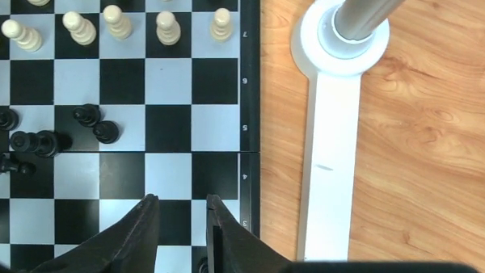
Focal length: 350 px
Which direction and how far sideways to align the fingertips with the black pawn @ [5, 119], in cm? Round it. left by 12
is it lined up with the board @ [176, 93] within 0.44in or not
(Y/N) N
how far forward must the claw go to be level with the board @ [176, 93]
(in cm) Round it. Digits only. 11
